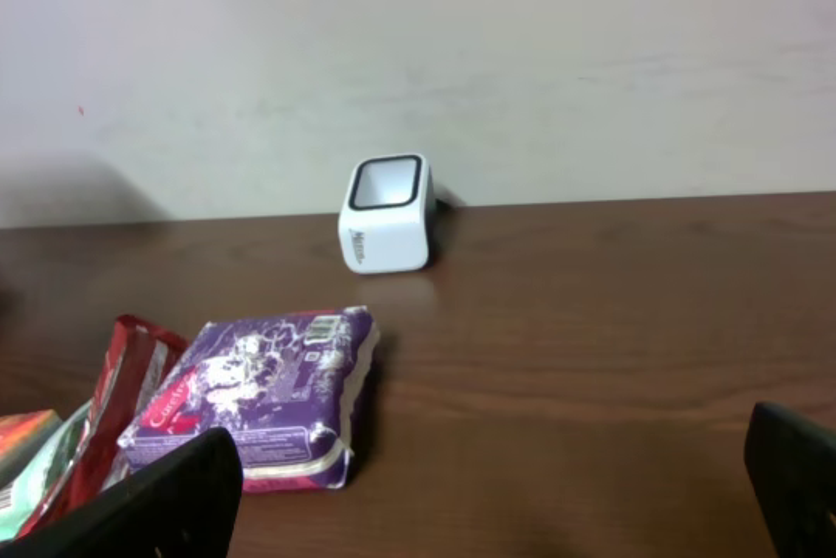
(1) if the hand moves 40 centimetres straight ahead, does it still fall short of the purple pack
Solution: Nope
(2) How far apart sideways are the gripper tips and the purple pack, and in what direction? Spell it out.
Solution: Left: thirteen centimetres
